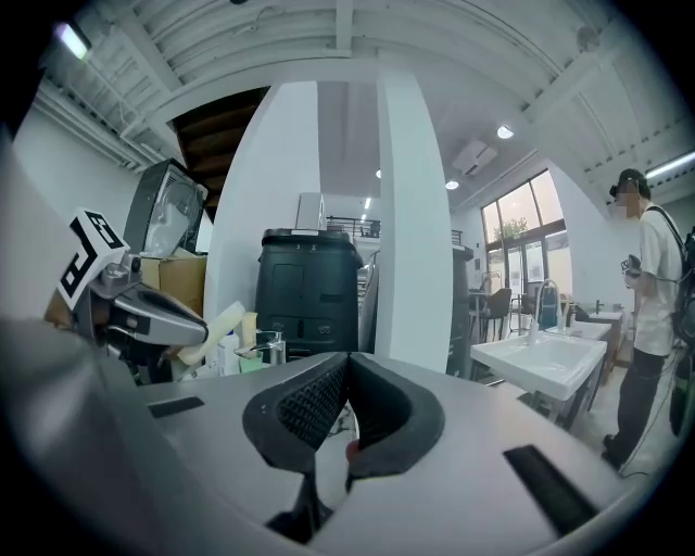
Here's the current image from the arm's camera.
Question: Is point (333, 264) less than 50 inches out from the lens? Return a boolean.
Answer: True

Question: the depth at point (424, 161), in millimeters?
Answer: Estimated at 529 millimeters.

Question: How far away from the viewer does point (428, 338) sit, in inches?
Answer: I'd estimate 18.7 inches.

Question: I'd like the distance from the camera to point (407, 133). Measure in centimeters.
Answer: Close to 54.1 centimeters.

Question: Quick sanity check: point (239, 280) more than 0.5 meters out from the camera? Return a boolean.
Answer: True

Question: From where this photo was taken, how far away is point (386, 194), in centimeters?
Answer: The depth is 62.5 centimeters.

